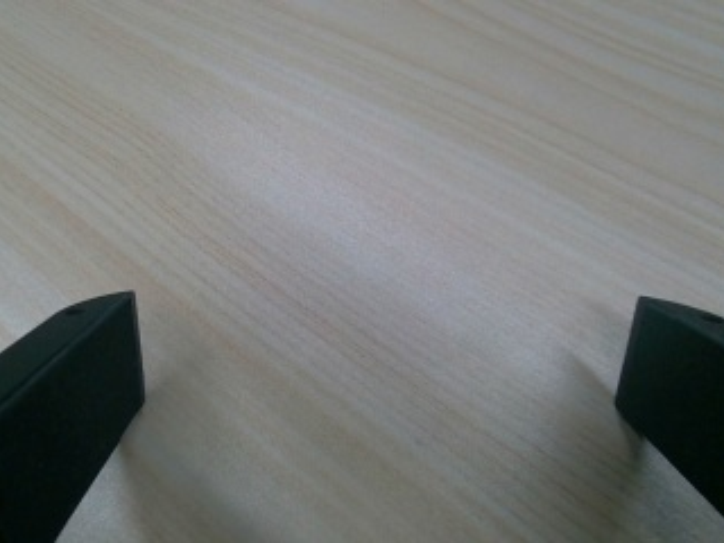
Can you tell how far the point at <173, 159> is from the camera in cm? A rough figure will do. 12cm
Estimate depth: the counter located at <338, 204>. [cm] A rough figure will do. 12cm
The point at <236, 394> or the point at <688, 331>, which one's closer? The point at <688, 331>
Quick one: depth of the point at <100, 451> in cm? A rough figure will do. 7cm
